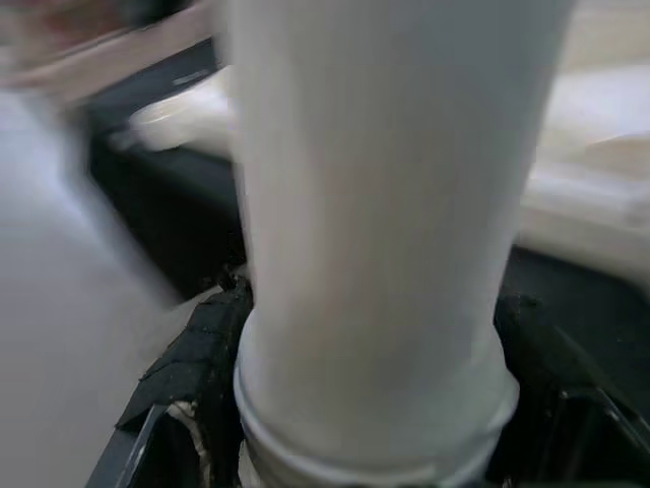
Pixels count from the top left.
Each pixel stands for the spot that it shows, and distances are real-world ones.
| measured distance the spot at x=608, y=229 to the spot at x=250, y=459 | 21 centimeters |
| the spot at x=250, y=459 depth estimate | 7 centimeters |
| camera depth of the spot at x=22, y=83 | 86 centimeters |
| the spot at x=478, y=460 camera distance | 6 centimeters |
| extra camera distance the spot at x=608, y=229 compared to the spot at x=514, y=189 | 15 centimeters |
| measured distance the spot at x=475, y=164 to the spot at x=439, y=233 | 1 centimeter |
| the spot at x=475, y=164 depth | 5 centimeters |
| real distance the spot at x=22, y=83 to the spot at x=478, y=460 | 109 centimeters |
